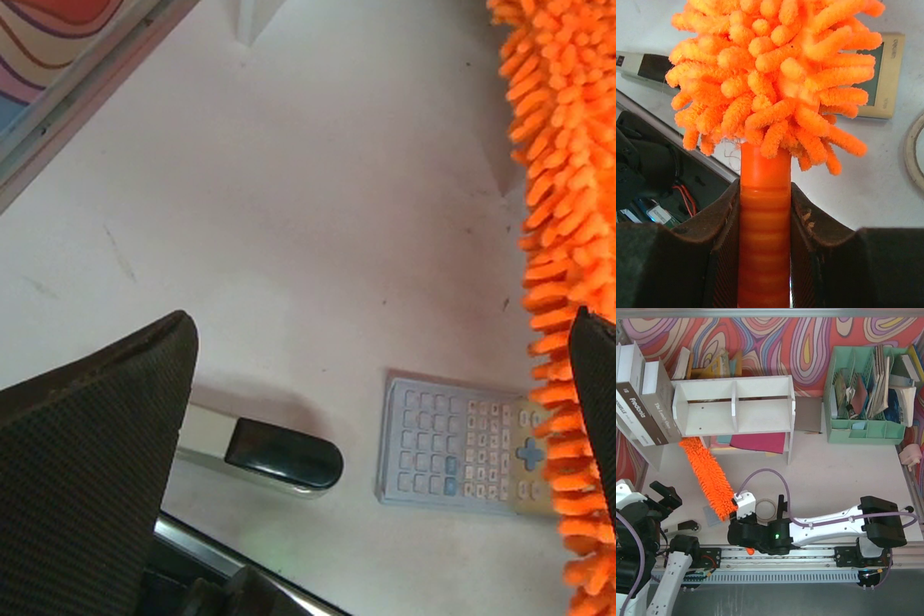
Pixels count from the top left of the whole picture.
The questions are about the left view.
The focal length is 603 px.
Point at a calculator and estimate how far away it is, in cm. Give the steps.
Location: (465, 443)
Opposite edges: (462, 510), (474, 386)
Apparent span = sqrt((474 - 462)^2 + (510 - 386)^2) = 125 px
Physical span ≈ 8.0 cm
Distance = focal length * physical span / apparent span = 603 * 8.0 / 125 = 38.6 cm
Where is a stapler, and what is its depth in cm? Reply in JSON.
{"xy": [258, 451], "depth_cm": 33.1}
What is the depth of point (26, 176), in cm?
39.5
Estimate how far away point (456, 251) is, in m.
0.464
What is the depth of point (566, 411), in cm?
28.1
